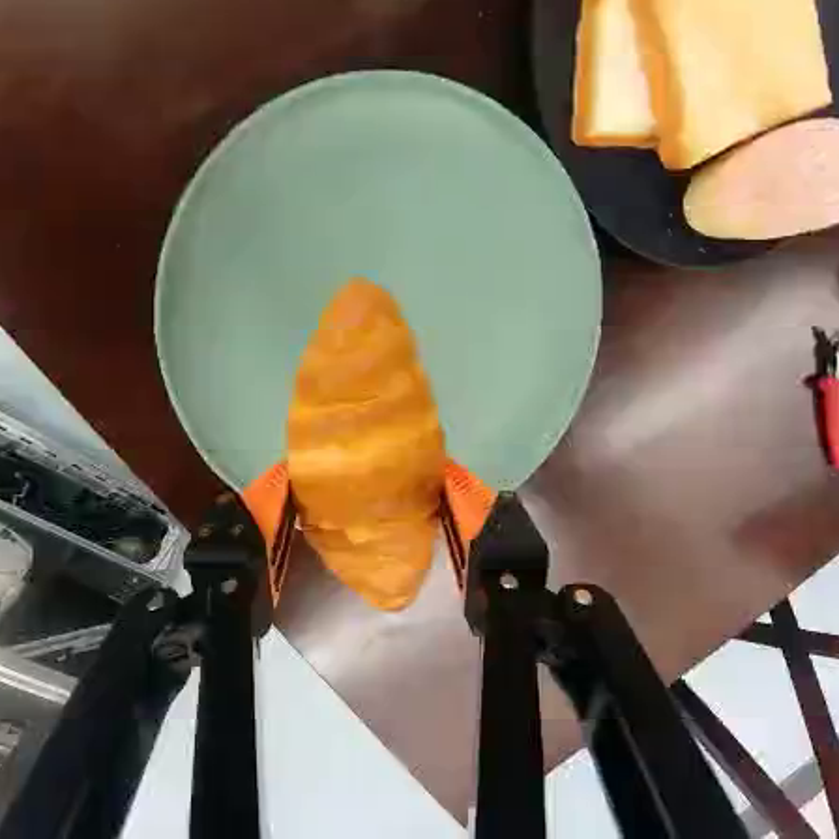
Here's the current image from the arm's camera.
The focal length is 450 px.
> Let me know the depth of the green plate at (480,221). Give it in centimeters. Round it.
26 centimeters.
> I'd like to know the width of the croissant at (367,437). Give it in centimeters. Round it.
6 centimeters.
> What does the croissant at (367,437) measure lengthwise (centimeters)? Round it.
12 centimeters.
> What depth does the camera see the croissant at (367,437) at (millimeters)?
159 millimeters.
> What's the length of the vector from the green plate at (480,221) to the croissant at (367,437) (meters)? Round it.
0.17 meters.
